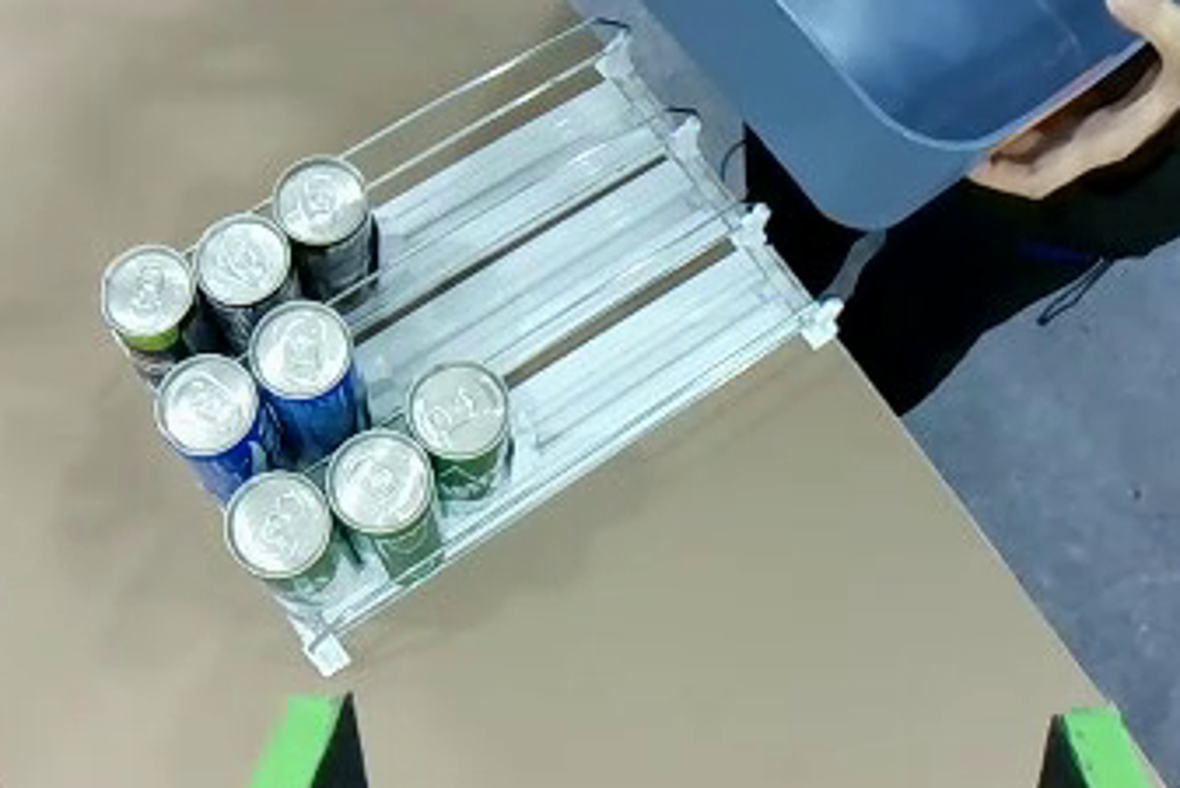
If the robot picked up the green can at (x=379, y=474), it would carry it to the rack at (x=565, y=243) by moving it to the right in the frame.
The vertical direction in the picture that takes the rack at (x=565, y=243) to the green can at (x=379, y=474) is down.
